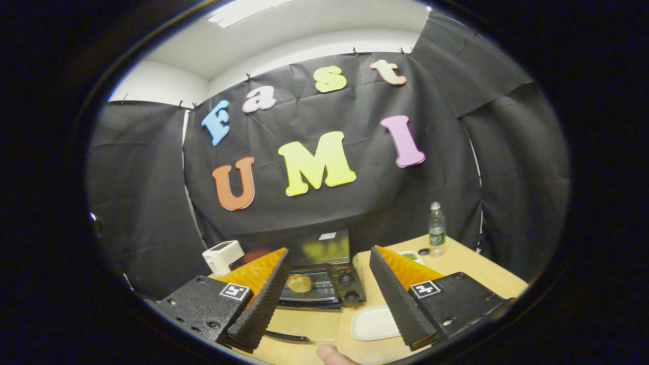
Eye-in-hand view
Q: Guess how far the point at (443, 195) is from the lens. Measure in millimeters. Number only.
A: 688
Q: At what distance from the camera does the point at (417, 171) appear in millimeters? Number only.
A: 719
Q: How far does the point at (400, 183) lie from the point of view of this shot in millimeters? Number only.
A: 725
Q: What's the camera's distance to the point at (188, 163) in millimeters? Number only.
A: 799
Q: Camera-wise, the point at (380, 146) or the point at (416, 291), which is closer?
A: point at (416, 291)
